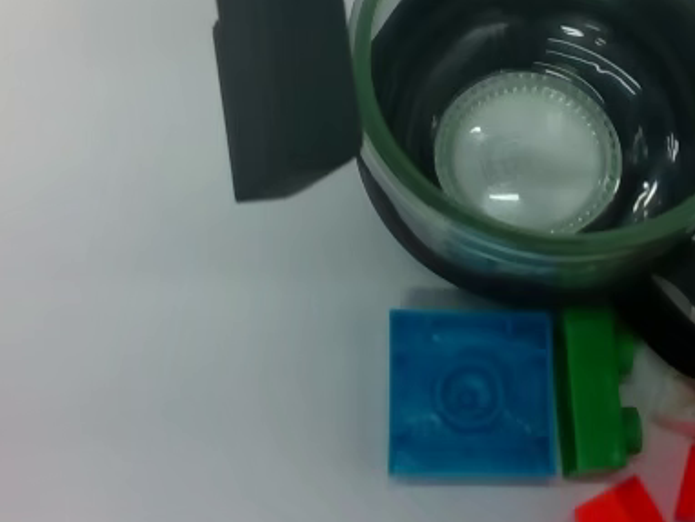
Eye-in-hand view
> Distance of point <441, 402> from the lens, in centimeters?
Approximately 21.2 cm
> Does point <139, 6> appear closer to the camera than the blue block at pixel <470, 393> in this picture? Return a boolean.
False
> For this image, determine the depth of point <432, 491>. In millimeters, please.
Approximately 217 mm
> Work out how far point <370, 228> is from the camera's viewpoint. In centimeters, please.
Approximately 23.4 cm
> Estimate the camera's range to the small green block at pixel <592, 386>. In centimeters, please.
Approximately 21.0 cm
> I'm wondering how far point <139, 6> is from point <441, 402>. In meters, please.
Approximately 0.114 m
